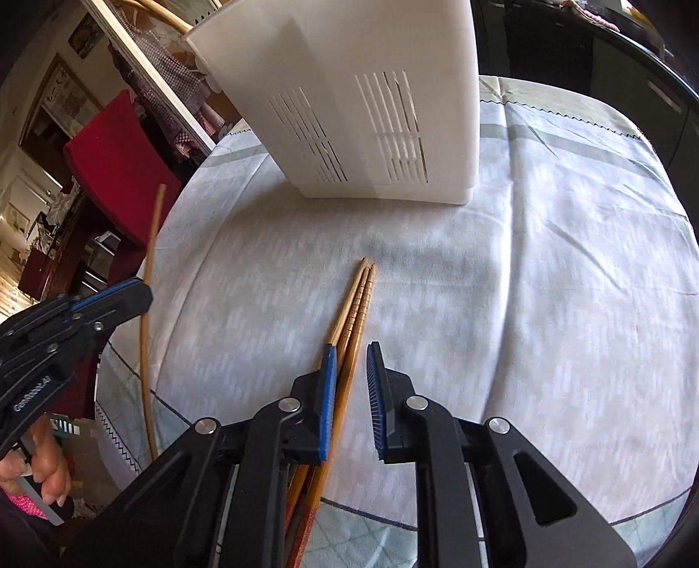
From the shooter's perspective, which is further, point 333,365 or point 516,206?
point 516,206

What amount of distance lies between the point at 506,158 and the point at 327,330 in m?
0.182

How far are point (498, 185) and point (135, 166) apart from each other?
44.73 inches

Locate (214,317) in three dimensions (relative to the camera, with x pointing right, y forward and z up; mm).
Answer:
(-101, 188, -22)

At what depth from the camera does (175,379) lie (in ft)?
0.581

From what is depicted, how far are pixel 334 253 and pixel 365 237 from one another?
2.3 cm

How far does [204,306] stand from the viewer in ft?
0.646

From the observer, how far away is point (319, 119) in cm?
12.5

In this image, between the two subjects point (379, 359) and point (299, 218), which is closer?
point (379, 359)

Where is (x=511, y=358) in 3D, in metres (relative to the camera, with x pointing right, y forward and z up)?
(0.082, 0.113, -0.035)

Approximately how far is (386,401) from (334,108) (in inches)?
5.28

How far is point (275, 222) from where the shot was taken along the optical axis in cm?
20.7

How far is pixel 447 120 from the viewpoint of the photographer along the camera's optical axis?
0.103 meters

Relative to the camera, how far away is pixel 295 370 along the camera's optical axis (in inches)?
5.88

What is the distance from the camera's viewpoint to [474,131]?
105 millimetres

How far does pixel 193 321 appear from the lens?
19.5cm

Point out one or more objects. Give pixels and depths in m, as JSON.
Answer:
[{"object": "holder", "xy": [358, 88], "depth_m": 0.099}]

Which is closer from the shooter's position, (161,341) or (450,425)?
(450,425)
